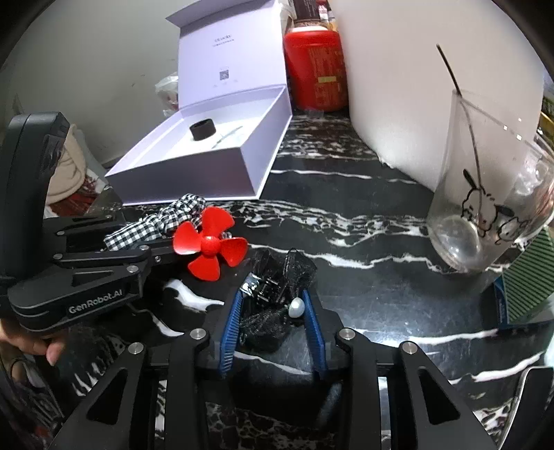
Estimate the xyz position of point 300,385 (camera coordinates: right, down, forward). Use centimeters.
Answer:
(1.6, 8.5, 9.9)

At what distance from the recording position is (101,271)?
8.7 centimetres

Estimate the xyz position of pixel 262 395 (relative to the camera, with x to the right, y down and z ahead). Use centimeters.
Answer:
(-0.6, 9.2, 9.9)

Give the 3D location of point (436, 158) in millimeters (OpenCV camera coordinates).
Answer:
(145, -69, 139)

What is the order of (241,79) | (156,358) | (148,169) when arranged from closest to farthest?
(156,358) → (148,169) → (241,79)

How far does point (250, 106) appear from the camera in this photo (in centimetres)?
32.7

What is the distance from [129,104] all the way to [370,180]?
2.927 feet

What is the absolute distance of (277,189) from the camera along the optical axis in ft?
0.679

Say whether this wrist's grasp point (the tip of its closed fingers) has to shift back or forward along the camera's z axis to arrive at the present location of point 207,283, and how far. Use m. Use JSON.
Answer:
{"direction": "forward", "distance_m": 0.026}

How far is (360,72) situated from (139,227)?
0.277 m

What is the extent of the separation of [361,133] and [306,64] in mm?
149

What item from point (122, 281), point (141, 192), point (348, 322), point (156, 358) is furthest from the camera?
point (141, 192)

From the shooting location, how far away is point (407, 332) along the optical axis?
0.337ft

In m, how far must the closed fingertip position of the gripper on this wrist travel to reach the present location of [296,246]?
0.046

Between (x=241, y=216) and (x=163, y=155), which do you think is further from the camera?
(x=163, y=155)

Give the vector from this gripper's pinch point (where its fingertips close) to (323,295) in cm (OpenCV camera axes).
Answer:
(3.2, 0.2, 0.3)

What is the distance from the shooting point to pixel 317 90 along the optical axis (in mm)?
284

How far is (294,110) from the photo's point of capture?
1.136 ft

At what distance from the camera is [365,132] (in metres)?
0.226

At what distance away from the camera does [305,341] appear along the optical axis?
0.116m

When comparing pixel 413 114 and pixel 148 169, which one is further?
pixel 148 169

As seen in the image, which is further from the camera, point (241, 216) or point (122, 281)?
point (241, 216)

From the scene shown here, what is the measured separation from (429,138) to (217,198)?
0.707 ft

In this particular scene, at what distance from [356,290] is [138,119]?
92.3 centimetres

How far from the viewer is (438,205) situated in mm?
117

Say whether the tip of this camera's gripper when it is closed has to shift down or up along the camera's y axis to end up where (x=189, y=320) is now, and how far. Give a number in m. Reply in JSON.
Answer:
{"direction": "down", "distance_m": 0.025}

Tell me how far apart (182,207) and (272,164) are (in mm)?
120
